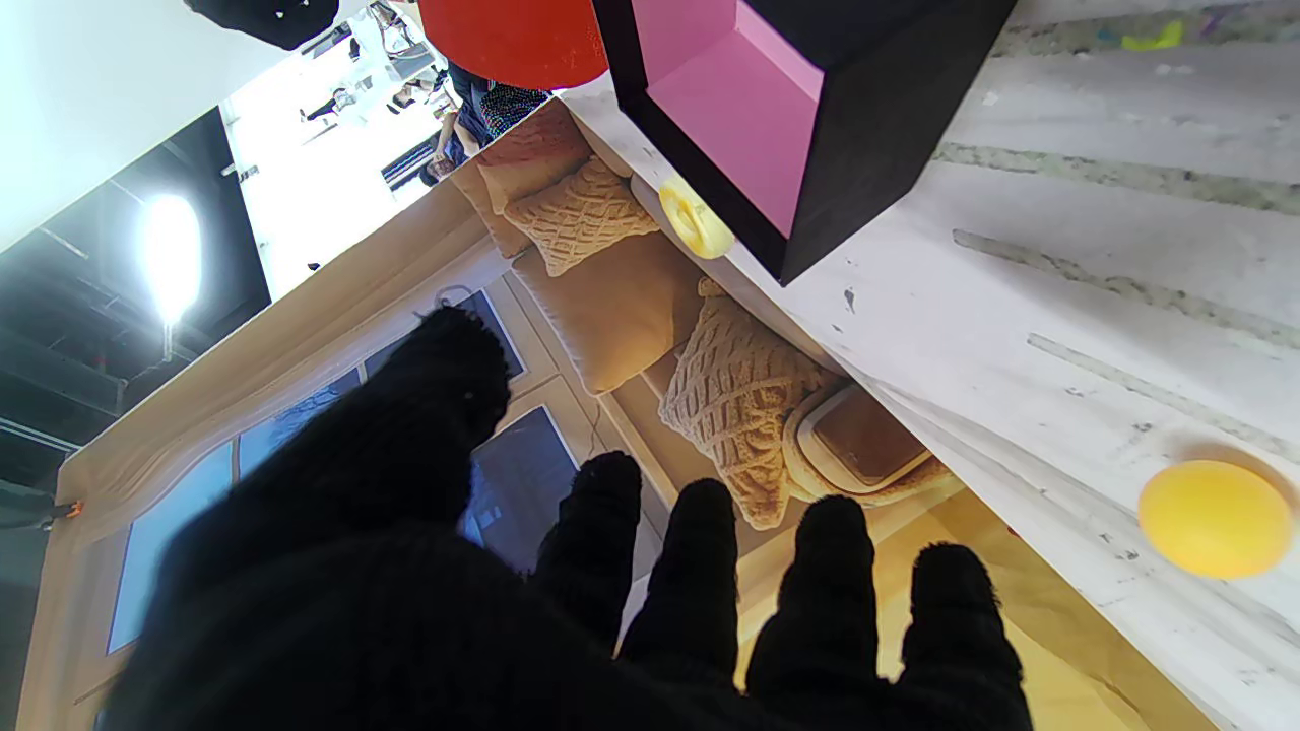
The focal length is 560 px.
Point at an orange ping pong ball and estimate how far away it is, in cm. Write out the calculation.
Pixel: (1214, 518)
Endpoints: (1204, 576), (1227, 462)
Apparent span = √((1227 − 1204)² + (576 − 462)²) = 116 px
True span ≈ 4.1 cm
Depth = focal length × true span / apparent span = 560 × 4.1 / 116 = 19.8 cm
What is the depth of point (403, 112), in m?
3.960
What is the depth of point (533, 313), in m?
0.783
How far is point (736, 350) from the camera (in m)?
0.645
